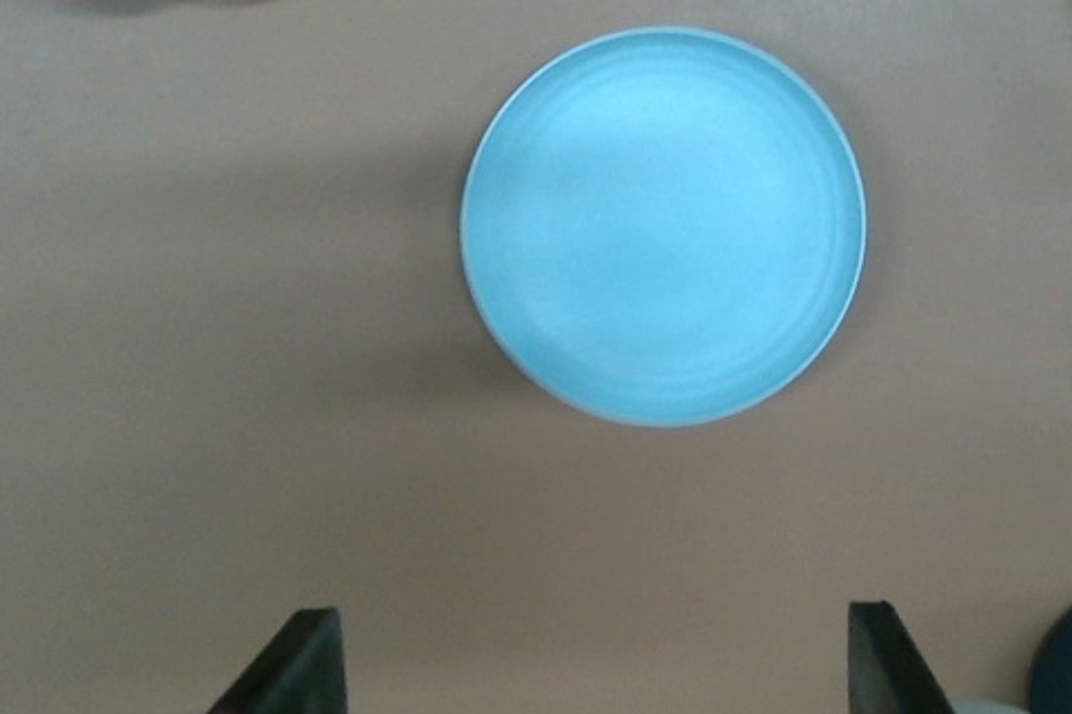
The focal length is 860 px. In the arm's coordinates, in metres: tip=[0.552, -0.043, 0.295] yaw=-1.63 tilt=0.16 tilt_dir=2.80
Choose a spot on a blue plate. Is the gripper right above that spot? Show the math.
Blue plate: pixel (666, 216)
Going straight down, the gripper lands at: (653, 268)
Error right in the picture ≈ 0.007 m
Error up in the picture ≈ 0.027 m
Picture right, in the arm's axes = (cos(yaw), sin(yaw)) = (cos(-1.63), sin(-1.63)) = (-0.059, -0.998)
Picture up, in the arm's axes = (-sin(yaw), cos(yaw)) = (0.998, -0.059)
Move = error right · picture right + error up · picture up = 0.007 · (-0.059, -0.998) + 0.027 · (0.998, -0.059) = (0.027, -0.009) m
Goal = tip + move = (0.552, -0.043) + (0.027, -0.009) = (0.579, -0.052) m
Length of the move = √(0.027² + (-0.009)²) = 0.028 m
Lined up (within 0.02 m)? 0.028 ≥ 0.02, so no
